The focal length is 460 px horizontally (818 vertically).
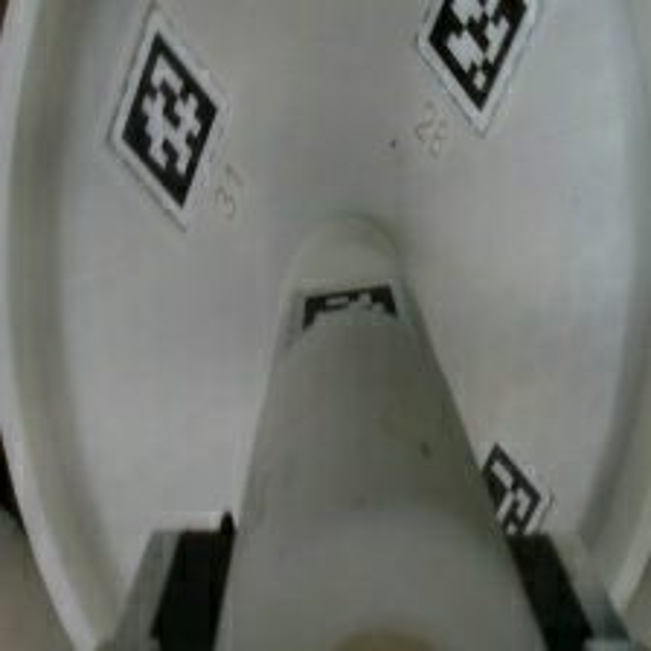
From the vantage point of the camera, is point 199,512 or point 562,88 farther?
point 199,512

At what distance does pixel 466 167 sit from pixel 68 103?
0.377 feet

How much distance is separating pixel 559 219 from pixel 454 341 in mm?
37

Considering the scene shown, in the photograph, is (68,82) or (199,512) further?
(199,512)

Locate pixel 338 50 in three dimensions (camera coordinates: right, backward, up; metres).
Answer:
(0.002, -0.131, 0.043)

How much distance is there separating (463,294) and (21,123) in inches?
5.05

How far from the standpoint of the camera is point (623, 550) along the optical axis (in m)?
0.149

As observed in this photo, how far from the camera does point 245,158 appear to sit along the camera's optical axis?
0.443 ft

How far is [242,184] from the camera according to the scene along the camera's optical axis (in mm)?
136

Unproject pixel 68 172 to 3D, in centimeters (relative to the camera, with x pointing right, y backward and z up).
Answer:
(-7.6, -13.4, 2.4)

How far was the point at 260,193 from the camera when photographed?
0.449ft

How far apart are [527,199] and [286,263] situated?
0.074 m

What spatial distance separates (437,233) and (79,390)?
4.53 inches

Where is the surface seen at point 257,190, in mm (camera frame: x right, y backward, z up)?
(-22, -137, 22)

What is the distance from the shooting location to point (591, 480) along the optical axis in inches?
6.09

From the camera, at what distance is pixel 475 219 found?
0.139 m

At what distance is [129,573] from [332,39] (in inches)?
4.68

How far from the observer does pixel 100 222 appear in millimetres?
137

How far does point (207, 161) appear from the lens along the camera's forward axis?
13.5 cm

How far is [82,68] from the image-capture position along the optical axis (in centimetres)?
12.9
